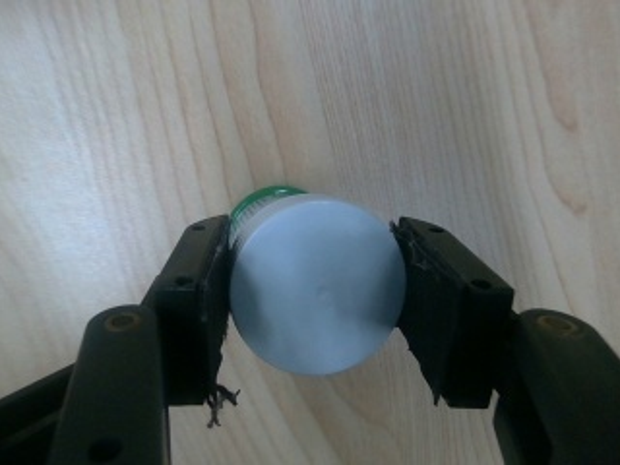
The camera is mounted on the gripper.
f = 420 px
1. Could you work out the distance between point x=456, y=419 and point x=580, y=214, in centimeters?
They're about 9.9 centimeters apart.
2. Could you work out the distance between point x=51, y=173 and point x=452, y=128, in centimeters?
They're about 14.4 centimeters apart.
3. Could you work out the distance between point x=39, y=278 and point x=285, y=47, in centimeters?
They're about 11.8 centimeters apart.
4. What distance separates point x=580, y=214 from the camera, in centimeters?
Looks like 17.9 centimeters.
